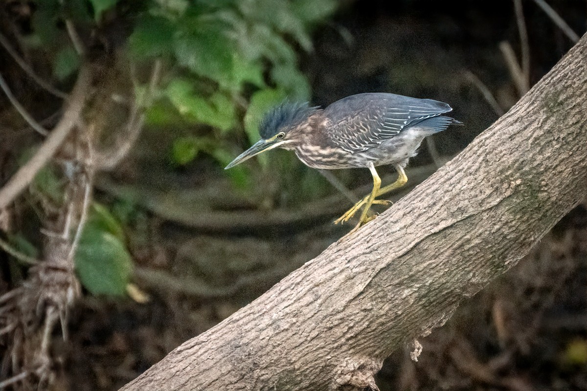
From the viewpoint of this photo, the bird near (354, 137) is 4 feet away.
